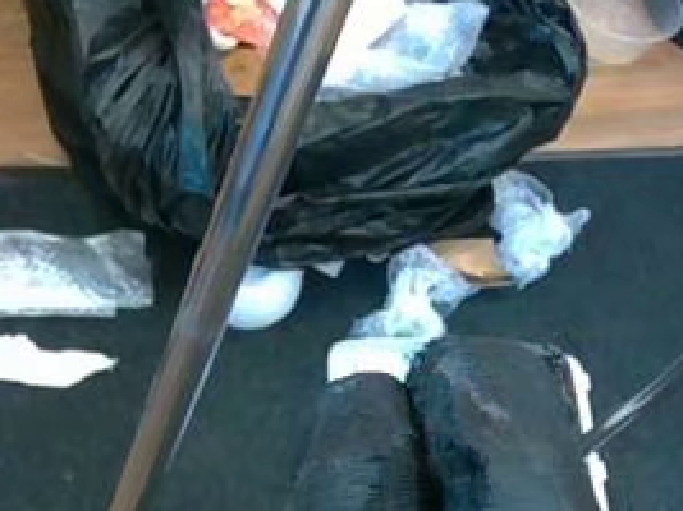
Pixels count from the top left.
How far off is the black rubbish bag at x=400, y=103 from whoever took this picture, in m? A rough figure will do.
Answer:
0.89 meters or so.
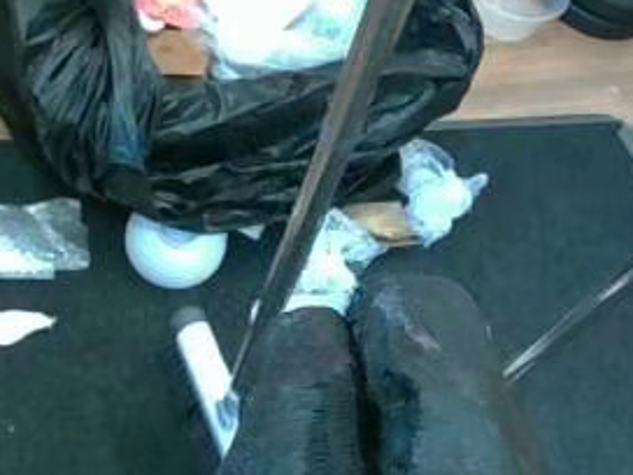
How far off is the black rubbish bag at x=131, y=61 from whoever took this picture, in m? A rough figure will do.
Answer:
0.79 meters or so.
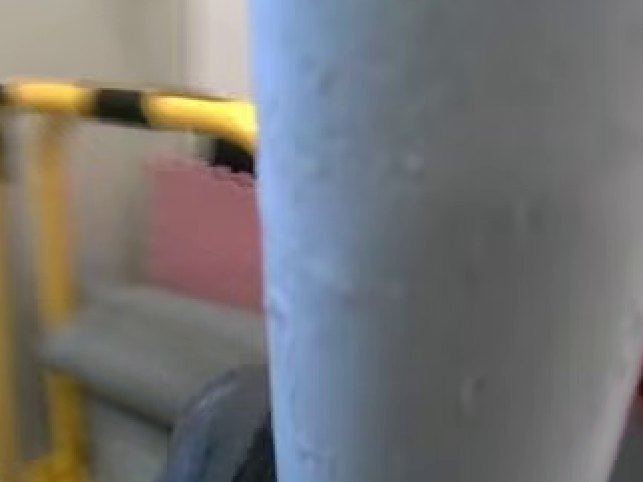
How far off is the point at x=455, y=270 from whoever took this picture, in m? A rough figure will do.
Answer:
0.06 meters or so.
